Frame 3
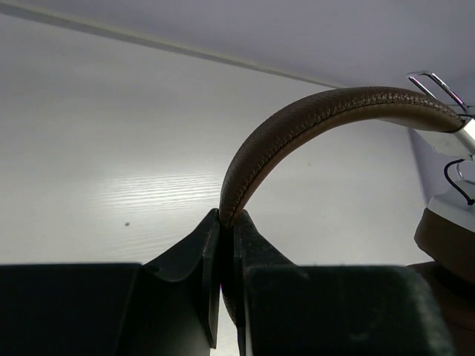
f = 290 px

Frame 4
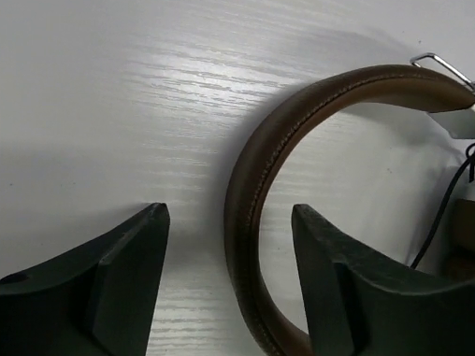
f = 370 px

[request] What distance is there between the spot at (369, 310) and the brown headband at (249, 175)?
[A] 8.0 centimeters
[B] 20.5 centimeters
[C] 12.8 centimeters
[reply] A
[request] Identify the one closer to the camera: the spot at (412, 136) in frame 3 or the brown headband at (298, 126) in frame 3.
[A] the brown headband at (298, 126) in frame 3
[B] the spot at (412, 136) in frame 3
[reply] A
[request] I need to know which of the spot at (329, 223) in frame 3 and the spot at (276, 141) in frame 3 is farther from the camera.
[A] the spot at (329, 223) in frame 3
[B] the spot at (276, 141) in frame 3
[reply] A
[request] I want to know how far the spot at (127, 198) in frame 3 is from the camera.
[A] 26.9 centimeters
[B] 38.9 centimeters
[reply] B
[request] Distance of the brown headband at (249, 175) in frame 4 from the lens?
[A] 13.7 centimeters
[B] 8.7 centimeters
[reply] A
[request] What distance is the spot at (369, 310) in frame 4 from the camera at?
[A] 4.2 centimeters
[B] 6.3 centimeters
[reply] B
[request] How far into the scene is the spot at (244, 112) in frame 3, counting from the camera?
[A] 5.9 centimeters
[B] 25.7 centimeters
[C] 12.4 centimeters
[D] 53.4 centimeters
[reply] D
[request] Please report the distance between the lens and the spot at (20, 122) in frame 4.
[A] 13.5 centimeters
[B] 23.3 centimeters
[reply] A
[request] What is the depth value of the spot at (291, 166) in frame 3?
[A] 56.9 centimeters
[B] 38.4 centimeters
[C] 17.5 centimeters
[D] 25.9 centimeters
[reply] A
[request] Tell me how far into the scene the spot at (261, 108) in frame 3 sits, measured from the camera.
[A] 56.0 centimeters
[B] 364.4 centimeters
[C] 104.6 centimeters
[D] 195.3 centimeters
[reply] A
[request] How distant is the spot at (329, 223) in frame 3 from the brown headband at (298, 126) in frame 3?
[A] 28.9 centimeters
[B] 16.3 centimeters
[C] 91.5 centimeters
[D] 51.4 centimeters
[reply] D
